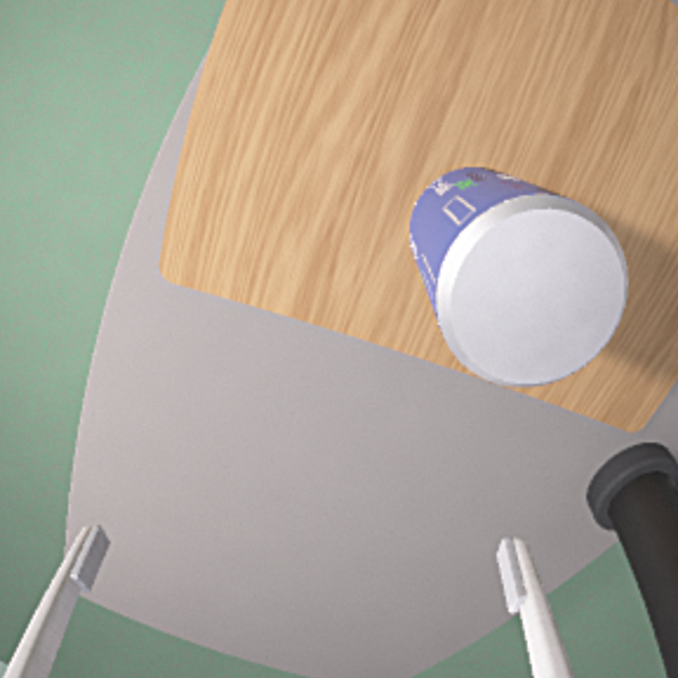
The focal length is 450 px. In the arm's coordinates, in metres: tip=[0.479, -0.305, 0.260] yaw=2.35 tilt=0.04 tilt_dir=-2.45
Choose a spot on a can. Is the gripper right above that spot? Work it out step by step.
Can: pixel (516, 276)
Where the gripper would land: (334, 279)
Gap right in the image: about 0.068 m
Gap up in the image: about 0.039 m
Image right, in the arm's axes = (cos(yaw), sin(yaw)) = (cos(2.35), sin(2.35)) = (-0.703, 0.711)
Image up, in the arm's axes = (-sin(yaw), cos(yaw)) = (-0.711, -0.703)
Move = gap right * image right + gap up * image up = 0.068 * (-0.703, 0.711) + 0.039 * (-0.711, -0.703) = (-0.076, 0.021) m
Target = tip + move = (0.479, -0.305) + (-0.076, 0.021) = (0.403, -0.284) m
Length of the move = sqrt((-0.076)^2 + 0.021^2) = 0.079 m
Lined up (within 0.02 m)? 0.079 >= 0.02, so no
